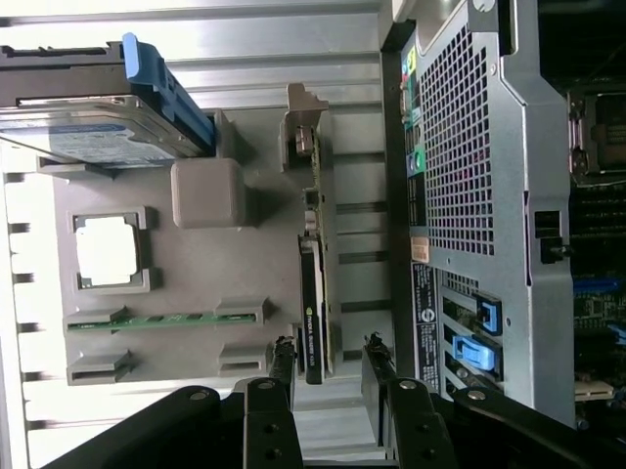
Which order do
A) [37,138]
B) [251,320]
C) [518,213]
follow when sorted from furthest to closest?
[251,320]
[37,138]
[518,213]

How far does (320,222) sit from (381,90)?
0.13 metres

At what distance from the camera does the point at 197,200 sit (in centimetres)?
16.1

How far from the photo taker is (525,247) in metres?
0.14

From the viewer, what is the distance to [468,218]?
0.640ft

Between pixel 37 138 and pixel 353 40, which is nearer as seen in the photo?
pixel 37 138

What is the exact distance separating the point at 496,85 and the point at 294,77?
0.18 metres

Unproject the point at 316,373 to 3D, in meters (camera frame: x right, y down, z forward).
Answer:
(0.003, 0.082, 0.235)

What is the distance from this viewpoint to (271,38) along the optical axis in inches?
11.93

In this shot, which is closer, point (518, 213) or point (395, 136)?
point (518, 213)

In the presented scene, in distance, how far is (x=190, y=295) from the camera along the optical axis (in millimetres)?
302

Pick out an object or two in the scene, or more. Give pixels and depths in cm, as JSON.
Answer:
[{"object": "grey holder tray", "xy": [206, 195], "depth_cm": 16.1}, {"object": "gpu", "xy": [313, 294], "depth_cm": 22.9}]

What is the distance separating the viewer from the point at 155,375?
30.3cm

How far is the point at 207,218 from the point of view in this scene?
0.16m

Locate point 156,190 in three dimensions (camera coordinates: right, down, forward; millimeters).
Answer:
(-120, -38, 298)

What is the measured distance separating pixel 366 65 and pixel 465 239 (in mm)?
179

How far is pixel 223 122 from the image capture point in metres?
0.27

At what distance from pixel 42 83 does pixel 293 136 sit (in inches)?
5.71
